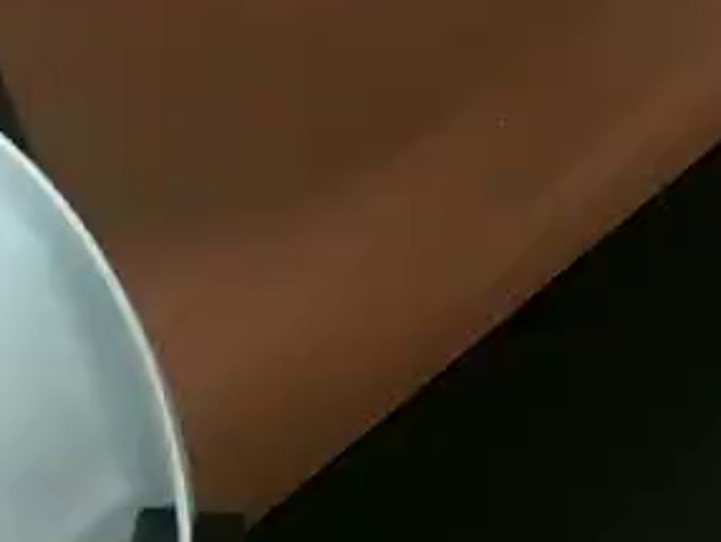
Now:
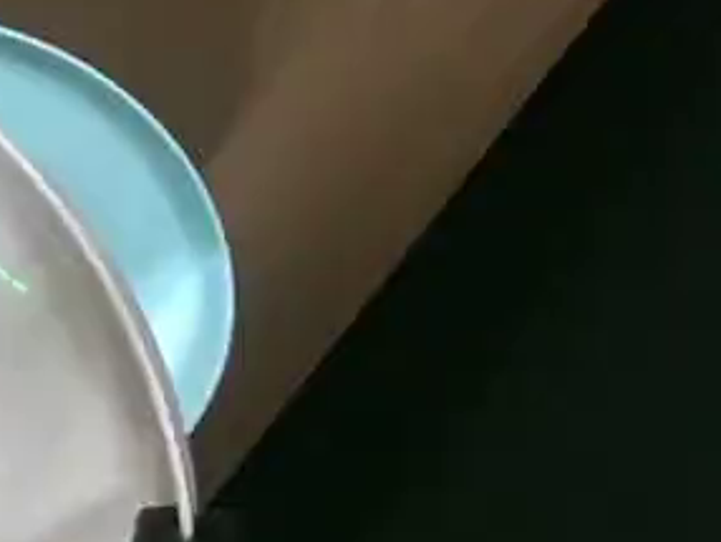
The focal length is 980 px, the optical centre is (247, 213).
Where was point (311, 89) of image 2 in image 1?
[299, 184]
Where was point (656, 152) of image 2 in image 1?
[693, 363]
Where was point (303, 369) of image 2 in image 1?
[249, 512]
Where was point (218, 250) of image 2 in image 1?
[69, 302]
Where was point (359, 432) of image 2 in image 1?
out of view
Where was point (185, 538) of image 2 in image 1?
on the gripper
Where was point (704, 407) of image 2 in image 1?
out of view
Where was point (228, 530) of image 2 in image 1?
on the gripper
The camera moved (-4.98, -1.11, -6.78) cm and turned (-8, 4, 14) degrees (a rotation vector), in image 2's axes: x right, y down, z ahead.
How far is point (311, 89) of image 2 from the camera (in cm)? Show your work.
Match in image 1: (299, 184)
Lens distortion: small
Corrected for the turn = (299, 184) rotated by (8, -4, -14) degrees = (206, 43)
Shift in x = 206 - 311 = -105 px
Pixels from centre = 206 - 247 = -41 px
Depth = (focal length * move right - pixels from centre * move ahead) / shift = (980 * (-4.98) - (-41) * (-6.78)) / (-105) = (-4880.4 - 277.98) / (-105) = -5158.38 / (-105) = 49.1 cm
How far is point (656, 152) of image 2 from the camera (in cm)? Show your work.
Match in image 1: (693, 363)
Lens distortion: small
Corrected for the turn = (693, 363) rotated by (8, -4, -14) degrees = (617, 124)
Shift in x = 617 - 656 = -39 px
Pixels from centre = 617 - 247 = 370 px
Depth = (focal length * move right - pixels from centre * move ahead) / shift = (980 * (-4.98) - 370 * (-6.78)) / (-39) = (-4880.4 - (-2508.6)) / (-39) = -2371.8 / (-39) = 60.8 cm
